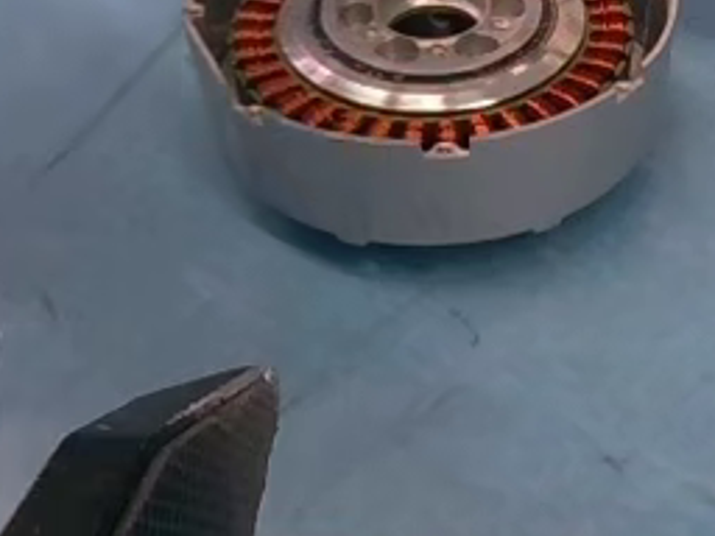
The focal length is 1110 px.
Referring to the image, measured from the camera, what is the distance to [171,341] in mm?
207

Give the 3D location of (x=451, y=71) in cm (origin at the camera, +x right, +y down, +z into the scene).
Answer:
(1.8, -3.7, 20.8)

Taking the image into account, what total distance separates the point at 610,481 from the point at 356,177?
0.068 metres

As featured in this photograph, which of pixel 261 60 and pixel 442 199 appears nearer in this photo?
pixel 442 199

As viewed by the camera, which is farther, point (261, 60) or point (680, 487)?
point (261, 60)

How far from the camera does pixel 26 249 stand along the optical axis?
8.89 inches

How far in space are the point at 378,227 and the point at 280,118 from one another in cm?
2.7

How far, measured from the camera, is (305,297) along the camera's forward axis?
211mm

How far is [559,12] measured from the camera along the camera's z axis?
219mm

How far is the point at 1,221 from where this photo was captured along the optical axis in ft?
0.759

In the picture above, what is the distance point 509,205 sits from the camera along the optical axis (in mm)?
199

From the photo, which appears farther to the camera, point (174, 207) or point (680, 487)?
point (174, 207)

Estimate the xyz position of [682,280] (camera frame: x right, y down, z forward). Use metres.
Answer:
(0.063, 0.003, 0.206)

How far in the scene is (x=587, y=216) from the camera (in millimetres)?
219

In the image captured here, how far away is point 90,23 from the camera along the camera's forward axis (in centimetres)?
27.5

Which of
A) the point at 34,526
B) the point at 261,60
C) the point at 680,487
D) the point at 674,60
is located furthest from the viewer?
the point at 674,60

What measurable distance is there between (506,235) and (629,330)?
1.13 inches

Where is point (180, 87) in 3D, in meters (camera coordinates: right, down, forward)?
(-0.039, -0.040, 0.256)

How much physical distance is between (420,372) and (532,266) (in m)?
0.033

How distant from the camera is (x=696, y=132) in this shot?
23.4 cm

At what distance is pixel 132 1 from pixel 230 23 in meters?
0.058

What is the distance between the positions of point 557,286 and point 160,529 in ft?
0.459

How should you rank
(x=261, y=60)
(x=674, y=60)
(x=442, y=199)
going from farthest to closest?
(x=674, y=60) > (x=261, y=60) > (x=442, y=199)
